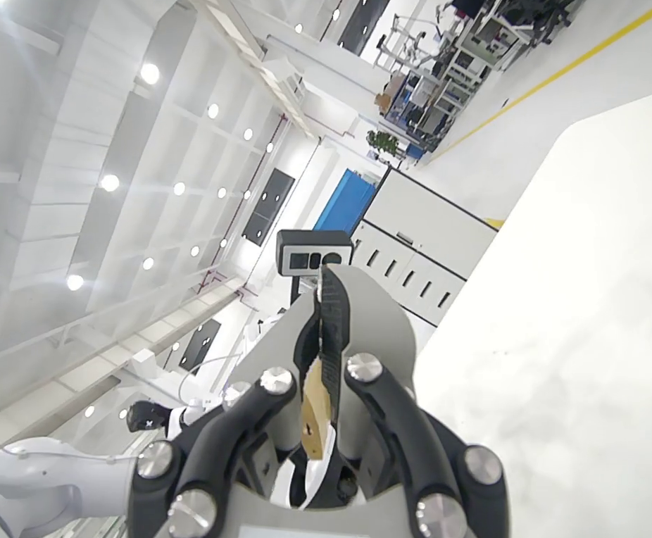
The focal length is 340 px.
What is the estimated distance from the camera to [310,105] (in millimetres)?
6628

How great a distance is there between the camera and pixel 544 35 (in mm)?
3793

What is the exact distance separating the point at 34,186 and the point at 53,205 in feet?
0.934

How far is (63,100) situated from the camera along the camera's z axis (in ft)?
9.159

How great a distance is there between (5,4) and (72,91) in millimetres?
767

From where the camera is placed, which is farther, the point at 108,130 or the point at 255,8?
the point at 255,8

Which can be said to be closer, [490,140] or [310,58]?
[490,140]

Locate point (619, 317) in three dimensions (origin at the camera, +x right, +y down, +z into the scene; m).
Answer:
(0.244, 0.039, 0.281)

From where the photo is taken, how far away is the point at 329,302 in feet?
0.377

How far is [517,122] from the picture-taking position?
332.5 centimetres

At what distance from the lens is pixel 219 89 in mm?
4849

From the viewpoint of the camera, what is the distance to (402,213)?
2.311 meters

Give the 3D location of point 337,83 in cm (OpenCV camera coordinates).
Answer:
(19.2, -276.2, 510.2)

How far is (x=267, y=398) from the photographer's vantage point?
80 millimetres

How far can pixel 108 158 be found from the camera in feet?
11.922

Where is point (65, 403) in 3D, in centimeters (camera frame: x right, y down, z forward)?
(-333.8, 170.9, 390.0)

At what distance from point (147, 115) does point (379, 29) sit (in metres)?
4.914

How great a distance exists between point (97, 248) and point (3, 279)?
3.671 feet

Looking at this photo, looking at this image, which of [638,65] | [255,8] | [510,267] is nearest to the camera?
[510,267]

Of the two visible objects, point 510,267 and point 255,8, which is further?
point 255,8

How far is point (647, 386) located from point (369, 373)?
10.20 inches

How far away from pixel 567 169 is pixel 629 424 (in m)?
0.384

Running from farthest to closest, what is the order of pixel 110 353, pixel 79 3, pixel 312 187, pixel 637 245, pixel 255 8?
pixel 312 187
pixel 110 353
pixel 255 8
pixel 79 3
pixel 637 245
